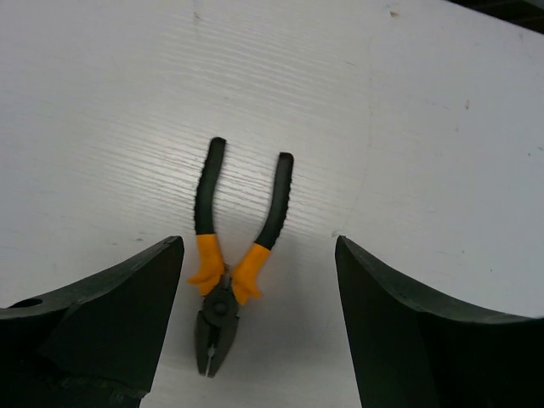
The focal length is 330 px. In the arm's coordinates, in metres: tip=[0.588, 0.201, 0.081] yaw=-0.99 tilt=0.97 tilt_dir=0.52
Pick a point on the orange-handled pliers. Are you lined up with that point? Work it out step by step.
Orange-handled pliers: pixel (225, 293)
Going straight down, the gripper lands at: (253, 243)
Offset right in the picture ≈ -0.016 m
Offset up in the picture ≈ -0.030 m
Picture right, in the arm's axes = (cos(yaw), sin(yaw)) = (cos(-0.99), sin(-0.99)) = (0.549, -0.836)
Picture up, in the arm's axes = (-sin(yaw), cos(yaw)) = (0.836, 0.549)
Move = offset right × picture right + offset up × picture up = -0.016 × (0.549, -0.836) + (-0.030) × (0.836, 0.549) = (-0.034, -0.003) m
New position = tip + move = (0.588, 0.201) + (-0.034, -0.003) = (0.554, 0.198) m
Distance to move = √((-0.034)² + (-0.003)²) = 0.034 m
Lined up (within 0.02 m)? 0.034 ≥ 0.02, so no
